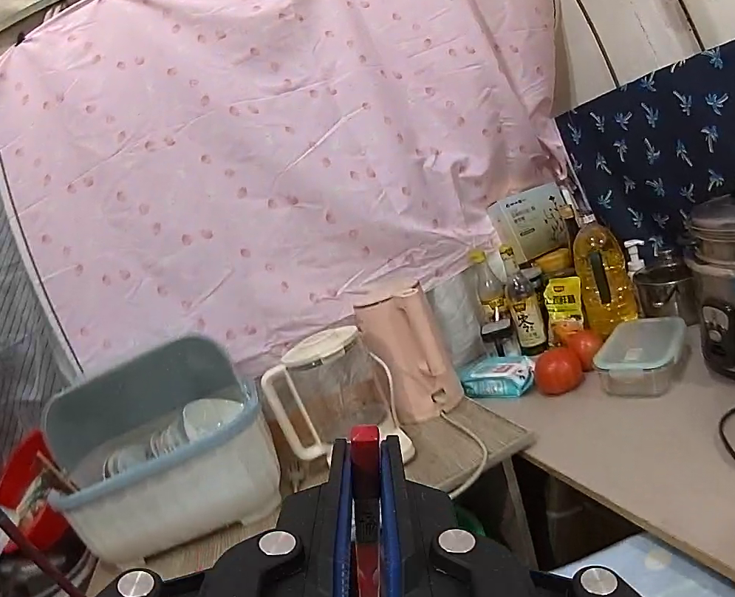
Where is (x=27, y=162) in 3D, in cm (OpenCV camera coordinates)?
(-70.0, -30.1, 73.0)

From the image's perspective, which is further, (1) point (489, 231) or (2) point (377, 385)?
(1) point (489, 231)

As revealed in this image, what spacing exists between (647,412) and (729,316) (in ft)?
0.642

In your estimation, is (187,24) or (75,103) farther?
(187,24)

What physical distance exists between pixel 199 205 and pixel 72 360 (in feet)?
1.352

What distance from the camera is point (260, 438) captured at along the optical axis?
0.675m

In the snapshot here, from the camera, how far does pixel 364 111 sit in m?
0.959

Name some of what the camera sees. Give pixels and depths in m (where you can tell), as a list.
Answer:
- red chopstick [366,510]
- white box [528,214]: 1.092 m
- yellow packet [563,295]: 0.906 m
- dark sauce bottle [528,318]: 0.960 m

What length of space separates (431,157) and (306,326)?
1.583ft

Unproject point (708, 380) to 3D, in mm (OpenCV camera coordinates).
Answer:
(553, 118, 583)

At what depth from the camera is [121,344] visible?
825 millimetres

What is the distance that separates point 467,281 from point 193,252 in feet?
2.024

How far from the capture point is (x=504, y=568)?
0.215 feet

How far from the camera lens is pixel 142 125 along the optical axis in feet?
2.616

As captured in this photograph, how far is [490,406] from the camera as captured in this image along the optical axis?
0.824 metres

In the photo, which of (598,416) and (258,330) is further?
(258,330)

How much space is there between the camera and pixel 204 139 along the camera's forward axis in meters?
0.841

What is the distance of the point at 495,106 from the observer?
3.298 ft
